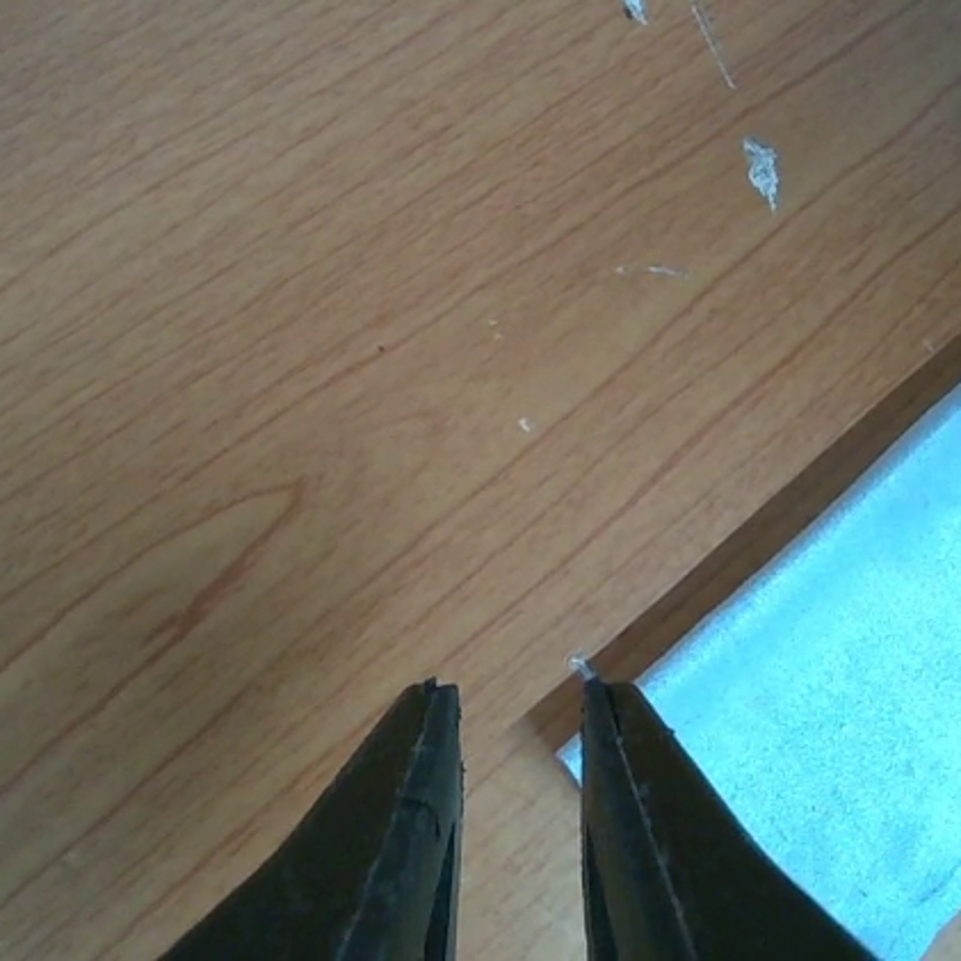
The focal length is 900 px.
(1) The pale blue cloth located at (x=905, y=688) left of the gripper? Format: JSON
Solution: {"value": false}
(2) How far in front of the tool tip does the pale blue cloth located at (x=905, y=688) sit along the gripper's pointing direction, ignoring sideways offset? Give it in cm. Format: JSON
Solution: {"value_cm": 4.7}
